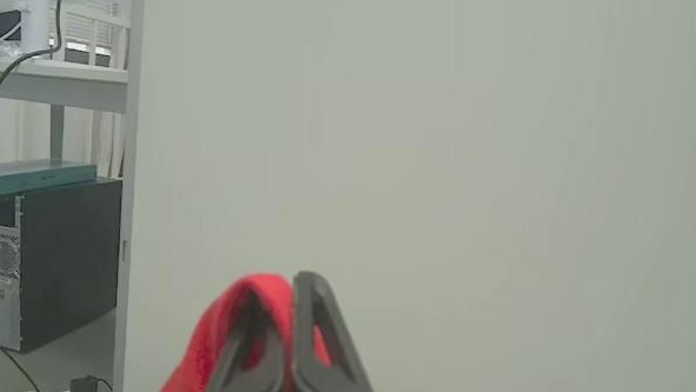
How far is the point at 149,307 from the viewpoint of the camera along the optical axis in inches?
28.99

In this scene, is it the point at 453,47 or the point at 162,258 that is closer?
the point at 453,47

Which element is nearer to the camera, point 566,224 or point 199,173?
point 566,224

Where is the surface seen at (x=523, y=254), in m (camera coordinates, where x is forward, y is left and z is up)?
(0.575, -0.165, -0.056)

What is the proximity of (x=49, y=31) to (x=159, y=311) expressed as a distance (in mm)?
477

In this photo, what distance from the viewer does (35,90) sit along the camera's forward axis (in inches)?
32.63

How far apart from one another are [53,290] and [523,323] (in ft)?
3.229

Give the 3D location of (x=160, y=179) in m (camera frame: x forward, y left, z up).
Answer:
(0.705, 0.236, 0.020)

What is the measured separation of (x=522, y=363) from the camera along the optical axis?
1.925 feet

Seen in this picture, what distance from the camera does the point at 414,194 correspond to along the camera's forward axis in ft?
1.965

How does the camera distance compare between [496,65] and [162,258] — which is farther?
[162,258]

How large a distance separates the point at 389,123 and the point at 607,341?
28.6cm

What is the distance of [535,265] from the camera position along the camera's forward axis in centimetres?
57.3

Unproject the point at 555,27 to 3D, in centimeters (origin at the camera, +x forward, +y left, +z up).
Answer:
(53.5, -18.2, 14.9)

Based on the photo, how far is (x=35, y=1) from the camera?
82.2 cm

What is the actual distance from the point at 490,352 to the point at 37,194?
0.908 metres

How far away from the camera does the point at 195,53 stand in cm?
66.3

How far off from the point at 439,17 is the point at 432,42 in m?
0.025

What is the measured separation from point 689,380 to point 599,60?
0.289 metres

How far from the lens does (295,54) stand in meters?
0.620

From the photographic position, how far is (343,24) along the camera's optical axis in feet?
1.964
